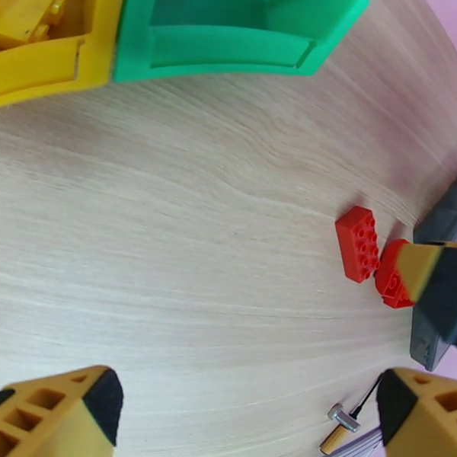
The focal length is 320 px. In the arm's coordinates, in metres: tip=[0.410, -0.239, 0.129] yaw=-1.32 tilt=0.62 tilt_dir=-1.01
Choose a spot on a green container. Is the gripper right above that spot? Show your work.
Green container: at (238, 40)
Going straight down, the gripper lands at: (138, 262)
Error right in the image ≈ 0.040 m
Error up in the image ≈ 0.120 m
Image right, in the arm's axes = (cos(yaw), sin(yaw)) = (cos(-1.32), sin(-1.32)) = (0.248, -0.969)
Image up, in the arm's axes = (-sin(yaw), cos(yaw)) = (0.969, 0.248)
Move = error right × image right + error up × image up = 0.040 × (0.248, -0.969) + 0.120 × (0.969, 0.248) = (0.126, -0.009) m
Target = tip + move = (0.410, -0.239) + (0.126, -0.009) = (0.536, -0.248) m
Distance to move = √(0.126² + (-0.009)²) = 0.126 m
Lined up (within 0.02 m)? 0.126 ≥ 0.02, so no
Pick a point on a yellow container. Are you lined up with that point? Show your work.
Yellow container: at (16, 55)
Going straight down, the gripper lands at: (138, 262)
Error right in the image ≈ -0.062 m
Error up in the image ≈ 0.112 m
Image right, in the arm's axes = (cos(yaw), sin(yaw)) = (cos(-1.32), sin(-1.32)) = (0.248, -0.969)
Image up, in the arm's axes = (-sin(yaw), cos(yaw)) = (0.969, 0.248)
Move = error right × image right + error up × image up = -0.062 × (0.248, -0.969) + 0.112 × (0.969, 0.248) = (0.093, 0.088) m
Target = tip + move = (0.410, -0.239) + (0.093, 0.088) = (0.503, -0.151) m
Distance to move = √(0.093² + 0.088²) = 0.128 m
Lined up (within 0.02 m)? 0.128 ≥ 0.02, so no
